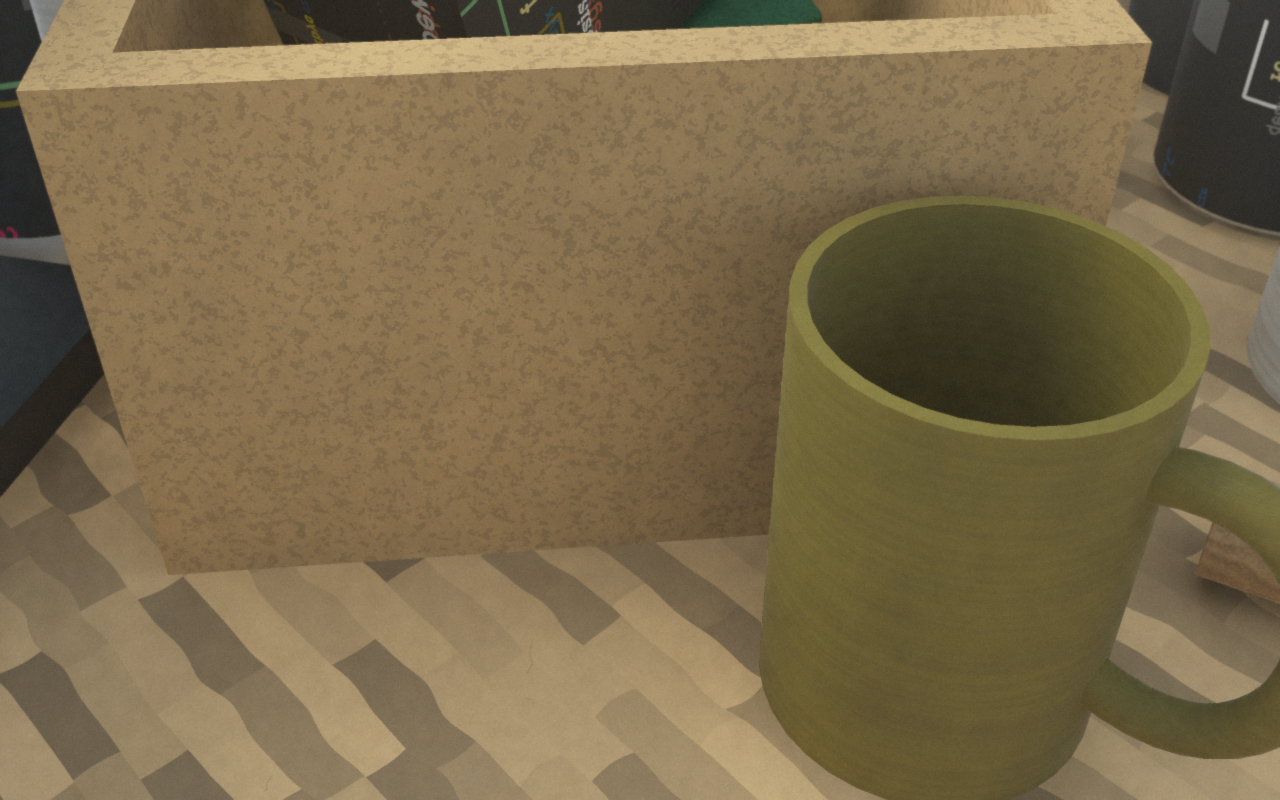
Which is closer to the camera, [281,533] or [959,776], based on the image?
[959,776]

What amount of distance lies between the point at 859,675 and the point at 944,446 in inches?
2.33

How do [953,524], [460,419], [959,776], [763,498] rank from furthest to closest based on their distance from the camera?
[763,498]
[460,419]
[959,776]
[953,524]

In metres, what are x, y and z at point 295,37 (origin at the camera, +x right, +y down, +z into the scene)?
(-0.084, -0.088, 0.339)

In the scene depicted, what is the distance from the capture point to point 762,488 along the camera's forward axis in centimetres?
31.5

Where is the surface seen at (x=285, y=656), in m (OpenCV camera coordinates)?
(-0.075, 0.055, 0.297)

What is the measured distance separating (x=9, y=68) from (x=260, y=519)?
0.149 metres

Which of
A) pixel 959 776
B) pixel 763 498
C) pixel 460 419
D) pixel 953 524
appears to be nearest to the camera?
pixel 953 524

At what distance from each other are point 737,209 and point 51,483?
18.5cm

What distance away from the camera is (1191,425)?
1.164ft

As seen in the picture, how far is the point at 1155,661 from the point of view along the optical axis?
0.971 feet

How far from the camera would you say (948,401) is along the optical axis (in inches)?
11.35

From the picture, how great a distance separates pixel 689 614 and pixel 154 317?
127 millimetres

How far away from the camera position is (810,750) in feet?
0.905

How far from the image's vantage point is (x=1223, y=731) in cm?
24.2

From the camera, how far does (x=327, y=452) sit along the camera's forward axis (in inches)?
11.67

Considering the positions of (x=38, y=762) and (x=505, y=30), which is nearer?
(x=38, y=762)

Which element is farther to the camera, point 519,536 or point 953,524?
point 519,536

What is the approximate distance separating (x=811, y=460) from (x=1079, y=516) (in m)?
0.044

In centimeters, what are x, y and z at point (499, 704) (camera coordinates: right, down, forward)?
(-2.9, 6.3, 28.7)

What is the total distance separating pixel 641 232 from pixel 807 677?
91 millimetres

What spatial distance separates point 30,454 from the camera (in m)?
0.344

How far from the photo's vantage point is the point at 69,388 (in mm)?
356
